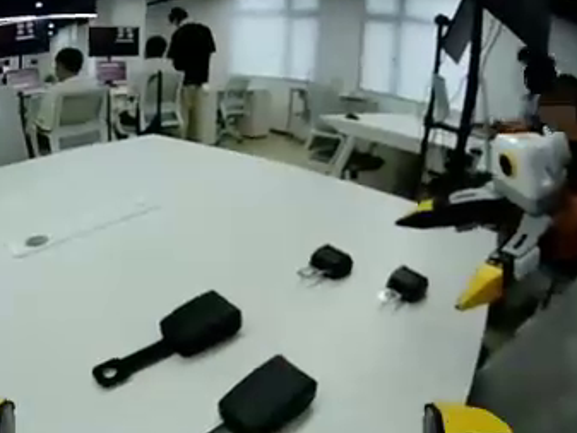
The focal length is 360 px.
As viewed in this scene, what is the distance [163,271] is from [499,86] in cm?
382.5

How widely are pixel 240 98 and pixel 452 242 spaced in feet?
12.519

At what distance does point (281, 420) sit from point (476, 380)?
0.244 m

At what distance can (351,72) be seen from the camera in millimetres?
4098

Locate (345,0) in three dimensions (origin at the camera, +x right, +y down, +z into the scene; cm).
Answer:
(81.5, -263.7, 388.8)

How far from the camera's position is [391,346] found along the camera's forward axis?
36.7 centimetres

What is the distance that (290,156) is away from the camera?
360.9 centimetres

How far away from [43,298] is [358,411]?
14.47 inches

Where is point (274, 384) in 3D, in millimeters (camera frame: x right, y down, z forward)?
(-7, 134, 269)

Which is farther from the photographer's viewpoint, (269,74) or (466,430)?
(269,74)

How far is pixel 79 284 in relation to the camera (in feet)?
1.269

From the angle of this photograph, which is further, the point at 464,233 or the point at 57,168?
the point at 57,168

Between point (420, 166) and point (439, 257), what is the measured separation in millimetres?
1445

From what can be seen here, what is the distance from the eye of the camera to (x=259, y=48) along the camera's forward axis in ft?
15.290

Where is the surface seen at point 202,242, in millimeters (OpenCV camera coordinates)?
(-128, 39, 530)

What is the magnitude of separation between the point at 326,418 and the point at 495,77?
12.753 ft

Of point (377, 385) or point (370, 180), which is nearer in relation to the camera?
point (377, 385)

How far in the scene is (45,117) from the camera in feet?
6.806

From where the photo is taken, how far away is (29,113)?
240.3 centimetres

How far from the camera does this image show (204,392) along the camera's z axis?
280 millimetres

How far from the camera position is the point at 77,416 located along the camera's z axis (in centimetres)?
22.5

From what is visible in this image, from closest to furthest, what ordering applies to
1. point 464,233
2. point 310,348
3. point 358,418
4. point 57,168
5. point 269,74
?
1. point 358,418
2. point 310,348
3. point 464,233
4. point 57,168
5. point 269,74

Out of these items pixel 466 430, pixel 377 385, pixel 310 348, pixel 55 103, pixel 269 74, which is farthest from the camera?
pixel 269 74
